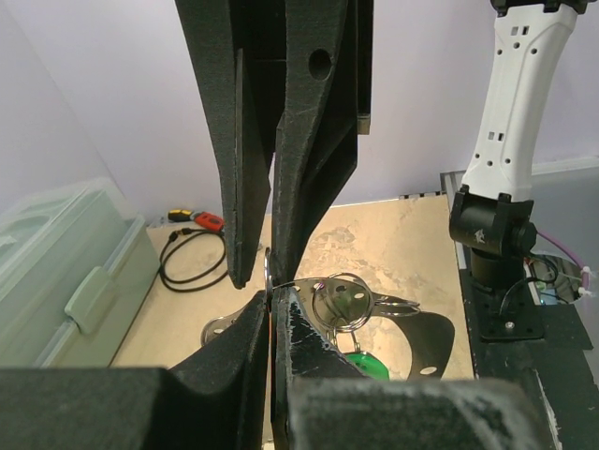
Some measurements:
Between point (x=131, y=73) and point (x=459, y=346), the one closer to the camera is point (x=459, y=346).
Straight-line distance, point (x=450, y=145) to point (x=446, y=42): 18.2 cm.
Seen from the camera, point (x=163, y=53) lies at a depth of 74.9 cm.
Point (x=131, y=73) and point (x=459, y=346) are 74.9 cm apart.
